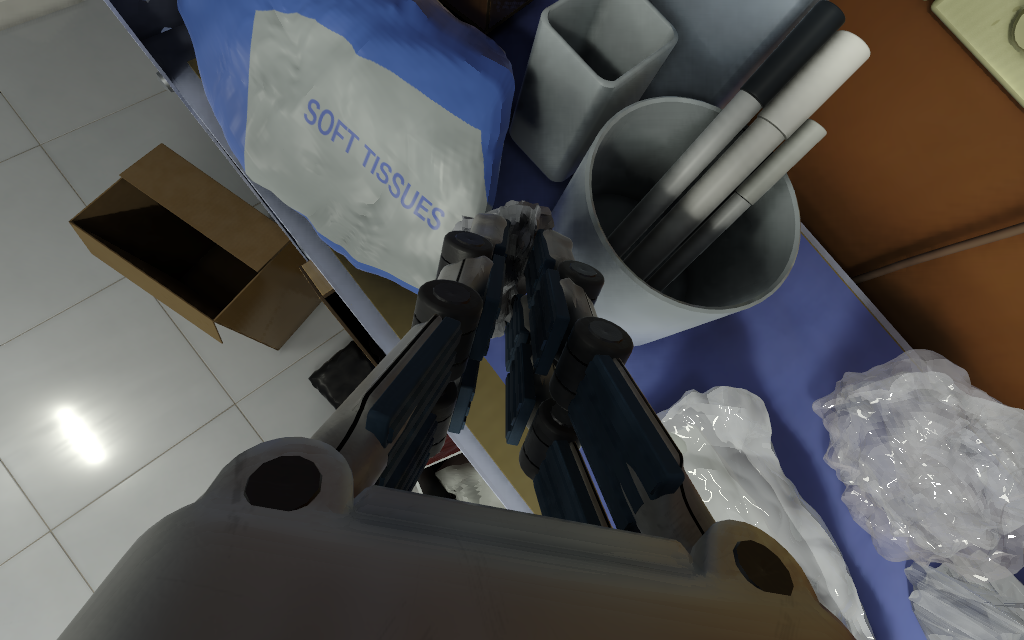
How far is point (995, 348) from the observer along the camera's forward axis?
303mm

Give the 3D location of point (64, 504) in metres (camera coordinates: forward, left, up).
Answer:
(1.312, 1.401, -0.577)

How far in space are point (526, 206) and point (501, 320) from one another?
0.143ft

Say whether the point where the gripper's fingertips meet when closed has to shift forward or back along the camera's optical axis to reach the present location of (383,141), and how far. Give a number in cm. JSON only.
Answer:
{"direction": "forward", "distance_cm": 5.1}

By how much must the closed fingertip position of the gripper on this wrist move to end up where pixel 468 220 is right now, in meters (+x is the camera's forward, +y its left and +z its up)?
(0.028, 0.016, 0.036)

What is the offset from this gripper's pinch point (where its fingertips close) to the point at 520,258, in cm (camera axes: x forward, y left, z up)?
(0.7, -0.5, 1.7)

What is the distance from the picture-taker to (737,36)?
206 millimetres

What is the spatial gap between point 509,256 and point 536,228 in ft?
0.052

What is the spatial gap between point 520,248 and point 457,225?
4.5 cm

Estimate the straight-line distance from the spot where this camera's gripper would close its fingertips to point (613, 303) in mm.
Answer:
72

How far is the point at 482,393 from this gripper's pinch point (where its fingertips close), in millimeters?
106

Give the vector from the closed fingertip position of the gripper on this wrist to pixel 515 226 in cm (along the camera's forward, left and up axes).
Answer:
(0.7, -0.3, 2.9)

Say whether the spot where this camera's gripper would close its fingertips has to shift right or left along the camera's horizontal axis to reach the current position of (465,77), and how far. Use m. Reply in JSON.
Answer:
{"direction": "left", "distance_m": 0.019}

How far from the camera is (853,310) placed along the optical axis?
30.6cm

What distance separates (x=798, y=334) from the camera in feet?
0.958

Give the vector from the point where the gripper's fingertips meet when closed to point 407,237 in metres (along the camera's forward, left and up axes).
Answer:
(0.060, 0.050, 0.035)

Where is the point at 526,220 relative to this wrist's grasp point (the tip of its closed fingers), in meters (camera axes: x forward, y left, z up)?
(0.009, -0.007, 0.032)

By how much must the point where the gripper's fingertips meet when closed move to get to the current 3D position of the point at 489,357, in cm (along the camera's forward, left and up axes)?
(9.8, 1.1, -2.8)

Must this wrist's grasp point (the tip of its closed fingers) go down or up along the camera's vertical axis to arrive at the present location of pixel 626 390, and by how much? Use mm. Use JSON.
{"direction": "down", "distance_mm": 20}

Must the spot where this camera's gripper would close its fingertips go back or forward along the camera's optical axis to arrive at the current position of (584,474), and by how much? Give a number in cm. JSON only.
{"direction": "back", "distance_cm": 4.9}
